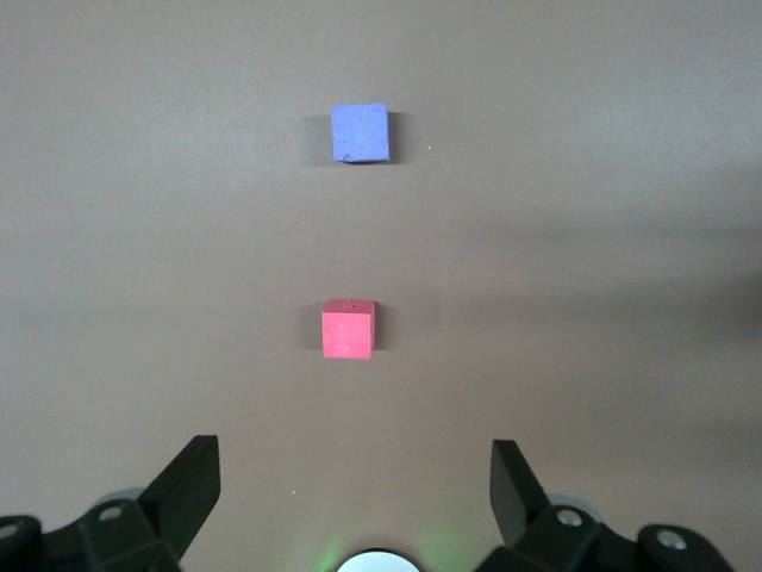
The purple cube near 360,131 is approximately 6.5 centimeters in width.
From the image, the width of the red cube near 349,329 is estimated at 6.6 centimeters.
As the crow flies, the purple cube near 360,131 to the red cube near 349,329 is 23.1 centimeters.
